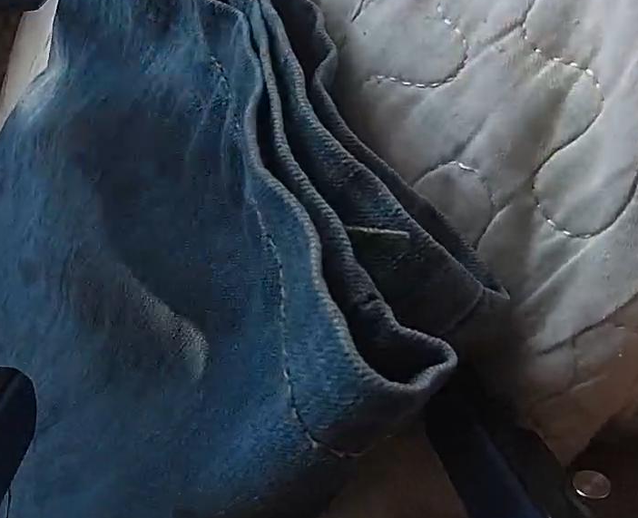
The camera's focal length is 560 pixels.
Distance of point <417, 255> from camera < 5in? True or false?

true

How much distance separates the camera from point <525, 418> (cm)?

9.7cm

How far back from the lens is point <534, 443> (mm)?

85mm

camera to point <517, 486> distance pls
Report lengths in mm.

75mm

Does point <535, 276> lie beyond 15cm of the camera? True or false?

false

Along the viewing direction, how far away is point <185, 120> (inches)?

5.2in

